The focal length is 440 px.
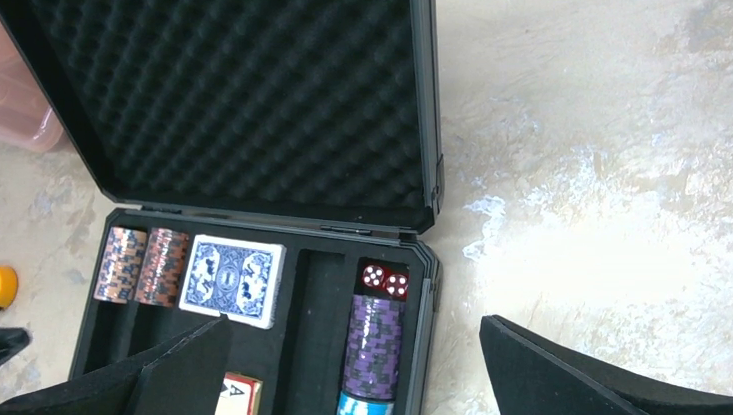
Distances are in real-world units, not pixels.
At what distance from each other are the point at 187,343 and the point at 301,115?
0.235 meters

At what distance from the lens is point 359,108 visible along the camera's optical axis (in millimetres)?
298

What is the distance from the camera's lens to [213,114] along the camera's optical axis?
1.130 ft

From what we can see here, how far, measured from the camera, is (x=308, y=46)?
284mm

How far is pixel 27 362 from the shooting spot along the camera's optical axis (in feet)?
1.634

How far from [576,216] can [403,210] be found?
0.135 metres

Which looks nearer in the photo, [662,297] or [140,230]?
[662,297]

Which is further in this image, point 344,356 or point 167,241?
point 167,241

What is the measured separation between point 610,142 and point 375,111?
0.191m

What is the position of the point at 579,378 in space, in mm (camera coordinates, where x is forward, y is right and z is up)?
(81, 40, -32)

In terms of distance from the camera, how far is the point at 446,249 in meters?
0.365

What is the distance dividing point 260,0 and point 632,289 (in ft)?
1.068

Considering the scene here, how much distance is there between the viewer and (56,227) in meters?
0.529

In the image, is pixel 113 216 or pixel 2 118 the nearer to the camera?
pixel 2 118

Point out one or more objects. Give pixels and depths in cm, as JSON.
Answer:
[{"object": "egg-crate lid", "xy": [231, 91], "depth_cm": 32.3}]

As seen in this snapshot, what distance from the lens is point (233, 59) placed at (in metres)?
0.309

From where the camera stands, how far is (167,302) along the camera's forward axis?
376 mm

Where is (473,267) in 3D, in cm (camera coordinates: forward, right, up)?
(35.5, 8.7, -4.9)
